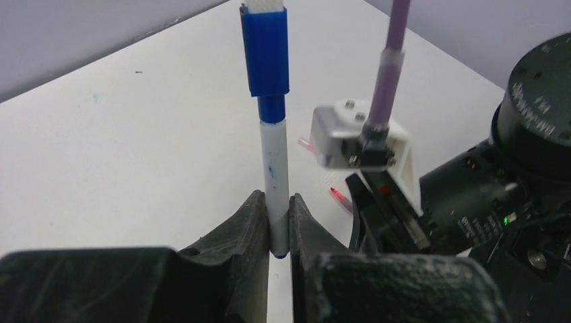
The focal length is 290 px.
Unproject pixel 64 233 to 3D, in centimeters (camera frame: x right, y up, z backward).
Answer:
(-29.9, -9.2, -38.4)

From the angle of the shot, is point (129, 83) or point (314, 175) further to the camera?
point (129, 83)

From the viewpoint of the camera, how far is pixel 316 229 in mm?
94

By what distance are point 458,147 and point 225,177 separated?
43.6 cm

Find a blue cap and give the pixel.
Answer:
(266, 50)

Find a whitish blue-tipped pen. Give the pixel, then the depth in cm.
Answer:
[276, 171], 11.0 cm

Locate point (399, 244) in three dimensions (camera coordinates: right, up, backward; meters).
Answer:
(0.065, -0.047, -0.173)

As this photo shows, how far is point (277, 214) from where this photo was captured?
120 mm

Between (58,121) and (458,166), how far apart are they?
21.98 inches

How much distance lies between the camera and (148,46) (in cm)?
56.9

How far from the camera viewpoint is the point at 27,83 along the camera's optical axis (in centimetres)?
48.8

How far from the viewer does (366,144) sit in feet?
0.496

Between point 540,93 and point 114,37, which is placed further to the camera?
point 114,37

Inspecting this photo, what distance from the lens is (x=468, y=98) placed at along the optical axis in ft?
2.048

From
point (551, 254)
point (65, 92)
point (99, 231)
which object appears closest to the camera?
point (99, 231)

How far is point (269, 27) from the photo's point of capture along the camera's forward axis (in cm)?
7.8

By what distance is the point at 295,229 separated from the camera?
0.095m

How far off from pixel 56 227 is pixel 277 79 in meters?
0.443

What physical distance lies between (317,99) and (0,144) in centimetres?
51.0
